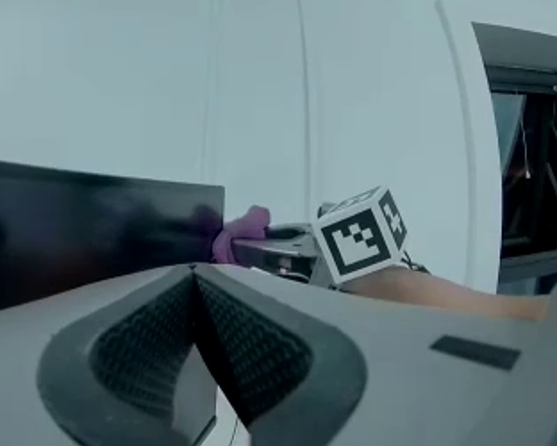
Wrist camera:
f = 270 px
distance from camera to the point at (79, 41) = 779 mm.
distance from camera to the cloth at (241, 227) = 364 mm.
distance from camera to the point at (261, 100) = 814 mm.
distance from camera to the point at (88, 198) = 134 mm.
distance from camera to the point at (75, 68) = 796 mm.
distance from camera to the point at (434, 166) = 829 mm.
